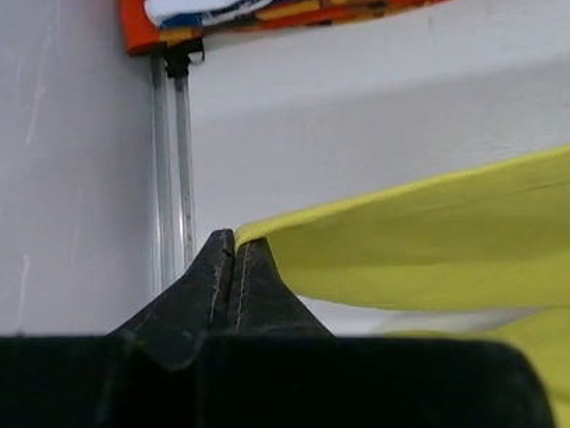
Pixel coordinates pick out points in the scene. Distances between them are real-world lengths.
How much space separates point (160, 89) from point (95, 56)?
0.09 metres

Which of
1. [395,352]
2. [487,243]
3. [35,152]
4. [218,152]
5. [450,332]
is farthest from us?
[218,152]

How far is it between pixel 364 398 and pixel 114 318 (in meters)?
0.45

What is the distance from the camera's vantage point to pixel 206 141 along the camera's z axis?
48.6 centimetres

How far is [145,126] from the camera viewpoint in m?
0.51

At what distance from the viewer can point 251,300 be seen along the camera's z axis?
9.6 centimetres

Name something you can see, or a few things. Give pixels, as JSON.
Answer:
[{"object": "trousers", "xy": [495, 229]}]

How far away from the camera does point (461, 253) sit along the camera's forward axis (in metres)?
0.27

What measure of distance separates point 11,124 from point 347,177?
0.830 ft

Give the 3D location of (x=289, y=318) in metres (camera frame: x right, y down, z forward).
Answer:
(0.001, 0.017, 0.088)

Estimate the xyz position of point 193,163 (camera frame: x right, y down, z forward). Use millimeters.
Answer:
(-83, -45, 489)

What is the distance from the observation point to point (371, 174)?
44.5 centimetres

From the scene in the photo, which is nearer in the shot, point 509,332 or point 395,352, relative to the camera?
point 395,352

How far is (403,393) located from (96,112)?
1.456 feet

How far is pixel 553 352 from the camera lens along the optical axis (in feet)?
1.26

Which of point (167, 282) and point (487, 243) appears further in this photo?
point (167, 282)

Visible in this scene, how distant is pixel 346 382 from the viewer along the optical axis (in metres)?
0.03

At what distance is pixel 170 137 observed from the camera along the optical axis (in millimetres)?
511
